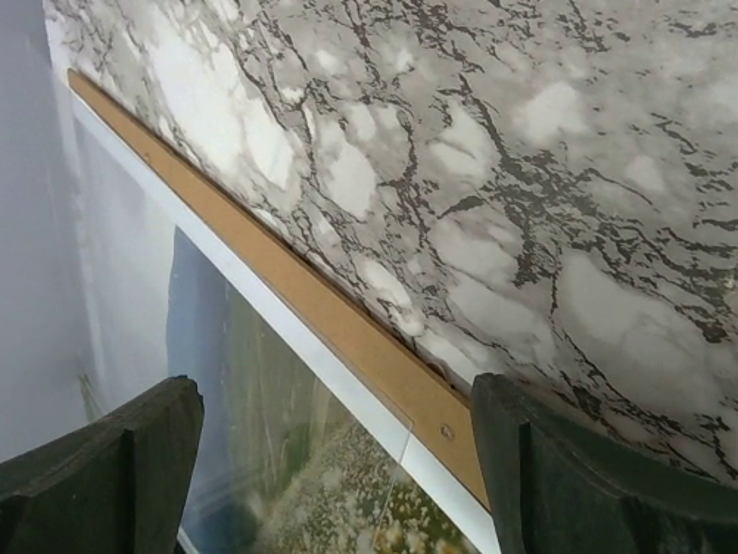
Q1. Does the gap between the lens and the spot at pixel (159, 304) exceed 70cm? (Y/N)
A1. N

Q2. In this picture, how far from the camera is the spot at pixel (114, 83)?
A2. Depth: 29.6cm.

Q3. How far apart, point to point, are the spot at pixel (460, 364) and the spot at pixel (86, 497)?
A3. ~10.2cm

Q4. From the camera, how far is the spot at pixel (367, 503)?
A4. Around 20.8cm.

Q5. I wonder if the spot at pixel (86, 497) is further away from the camera than the spot at pixel (460, 364). (Y/N)
A5. N

Q6. Range to the spot at pixel (243, 120)?
A6. It's about 21.0cm away.

Q7. Tell me if the spot at pixel (258, 333) is nearer to the camera than 10cm. (Y/N)
A7. N

Q8. What is the direct line distance between the spot at pixel (243, 120) and the spot at pixel (159, 304)?
A8. I'd say 15.3cm.

